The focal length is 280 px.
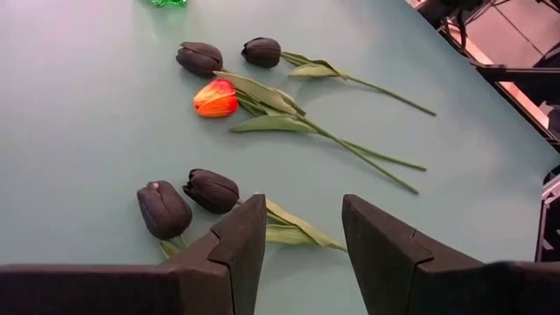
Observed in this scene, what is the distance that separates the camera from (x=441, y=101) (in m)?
0.475

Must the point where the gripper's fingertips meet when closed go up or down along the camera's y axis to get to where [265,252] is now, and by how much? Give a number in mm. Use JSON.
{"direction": "down", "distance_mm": 65}

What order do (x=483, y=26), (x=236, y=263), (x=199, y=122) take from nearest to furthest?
1. (x=236, y=263)
2. (x=199, y=122)
3. (x=483, y=26)

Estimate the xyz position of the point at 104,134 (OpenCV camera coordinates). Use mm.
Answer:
(-154, -22, 245)

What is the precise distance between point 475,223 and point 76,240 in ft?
1.491

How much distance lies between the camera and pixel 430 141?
0.421 metres

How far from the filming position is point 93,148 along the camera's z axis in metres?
0.237

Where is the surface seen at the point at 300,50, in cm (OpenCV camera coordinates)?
(2.6, -15.3, 39.4)

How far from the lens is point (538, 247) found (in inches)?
16.52

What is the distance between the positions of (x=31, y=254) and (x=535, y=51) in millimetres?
4382

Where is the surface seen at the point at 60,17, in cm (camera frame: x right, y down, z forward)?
(-21.6, -13.9, 27.5)

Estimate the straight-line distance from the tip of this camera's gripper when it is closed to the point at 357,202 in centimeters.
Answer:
2.0

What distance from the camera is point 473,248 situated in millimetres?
364

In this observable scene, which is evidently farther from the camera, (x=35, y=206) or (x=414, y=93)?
(x=414, y=93)

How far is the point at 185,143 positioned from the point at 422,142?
1.081 ft

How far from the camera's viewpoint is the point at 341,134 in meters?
0.358

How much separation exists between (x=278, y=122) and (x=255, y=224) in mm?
240

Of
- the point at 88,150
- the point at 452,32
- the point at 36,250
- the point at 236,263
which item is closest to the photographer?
the point at 236,263

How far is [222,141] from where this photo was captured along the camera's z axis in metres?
0.288

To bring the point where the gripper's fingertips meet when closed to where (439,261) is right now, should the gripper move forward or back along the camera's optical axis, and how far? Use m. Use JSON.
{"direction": "back", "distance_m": 0.050}

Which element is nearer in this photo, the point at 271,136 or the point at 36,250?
the point at 36,250

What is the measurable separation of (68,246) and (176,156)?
105mm

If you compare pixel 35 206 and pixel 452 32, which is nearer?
pixel 35 206

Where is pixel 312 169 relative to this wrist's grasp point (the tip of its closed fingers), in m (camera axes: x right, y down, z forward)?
(0.025, -0.009, 0.208)

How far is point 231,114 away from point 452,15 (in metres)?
0.509

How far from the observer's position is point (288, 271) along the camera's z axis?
258mm

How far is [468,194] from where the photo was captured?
1.327ft
